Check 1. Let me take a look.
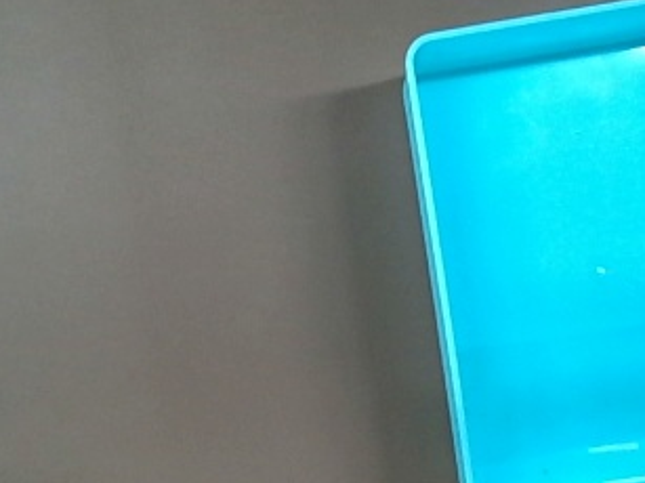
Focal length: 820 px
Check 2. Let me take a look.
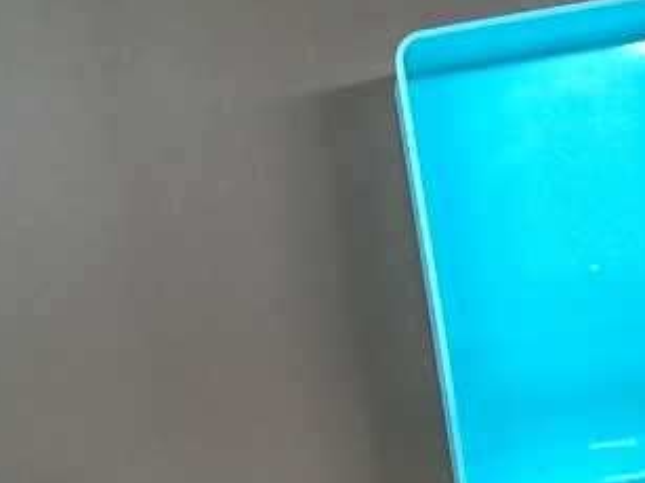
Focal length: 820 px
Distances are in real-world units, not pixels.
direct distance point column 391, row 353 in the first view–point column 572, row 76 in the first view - 22.1 centimetres.
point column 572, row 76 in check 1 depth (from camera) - 54.8 centimetres.
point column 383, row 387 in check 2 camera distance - 55.7 centimetres.
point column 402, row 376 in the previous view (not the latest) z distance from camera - 55.7 centimetres.
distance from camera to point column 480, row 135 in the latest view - 54.8 centimetres.
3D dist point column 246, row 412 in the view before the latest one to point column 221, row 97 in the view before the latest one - 21.4 centimetres.
